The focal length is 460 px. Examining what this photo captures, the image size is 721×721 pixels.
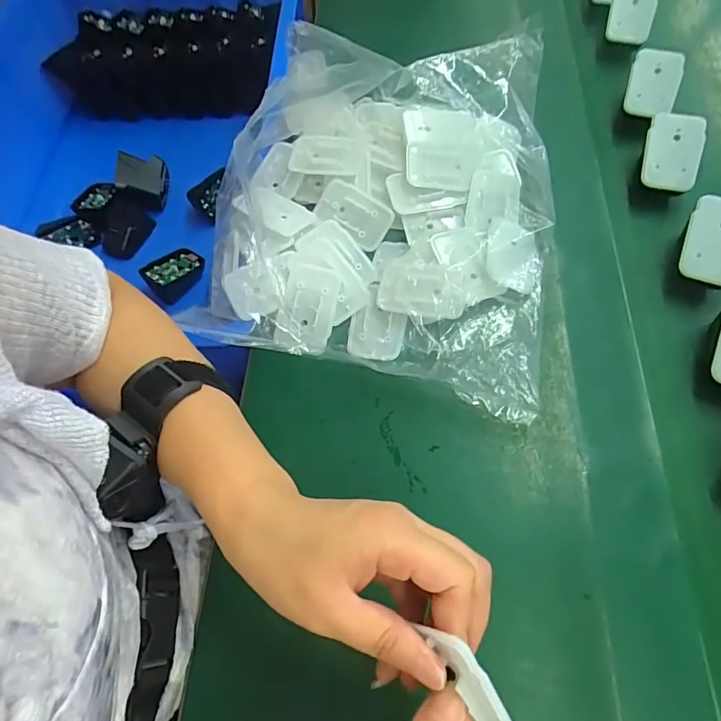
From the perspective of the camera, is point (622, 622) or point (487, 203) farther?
point (487, 203)

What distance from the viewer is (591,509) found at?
0.969 feet

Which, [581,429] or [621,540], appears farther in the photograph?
[581,429]

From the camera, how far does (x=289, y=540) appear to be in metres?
0.202

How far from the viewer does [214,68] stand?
637 mm

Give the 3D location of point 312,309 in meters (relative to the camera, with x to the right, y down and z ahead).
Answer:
(-0.038, -0.041, 0.365)

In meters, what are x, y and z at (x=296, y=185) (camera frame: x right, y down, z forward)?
(-0.058, -0.159, 0.417)

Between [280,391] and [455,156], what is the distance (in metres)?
0.246

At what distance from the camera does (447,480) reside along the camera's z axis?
1.041ft

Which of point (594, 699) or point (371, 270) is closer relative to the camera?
point (594, 699)

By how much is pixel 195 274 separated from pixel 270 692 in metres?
0.421

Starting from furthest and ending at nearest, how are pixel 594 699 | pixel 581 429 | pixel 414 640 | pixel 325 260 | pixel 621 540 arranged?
pixel 325 260
pixel 581 429
pixel 621 540
pixel 594 699
pixel 414 640

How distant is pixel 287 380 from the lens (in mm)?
357

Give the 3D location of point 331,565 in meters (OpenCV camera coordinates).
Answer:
(-0.012, 0.087, 0.196)

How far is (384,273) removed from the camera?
38.2 centimetres

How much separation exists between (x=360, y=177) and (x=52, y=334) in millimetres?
268

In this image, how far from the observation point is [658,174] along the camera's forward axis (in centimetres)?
37.4

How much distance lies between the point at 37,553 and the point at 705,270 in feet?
1.420

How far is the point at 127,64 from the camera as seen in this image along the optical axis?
2.074 ft

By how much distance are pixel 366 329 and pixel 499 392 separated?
0.373ft

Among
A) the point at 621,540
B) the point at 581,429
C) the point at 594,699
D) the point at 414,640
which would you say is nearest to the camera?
the point at 414,640

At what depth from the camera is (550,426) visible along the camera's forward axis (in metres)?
0.317

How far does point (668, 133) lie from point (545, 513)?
12.72 inches
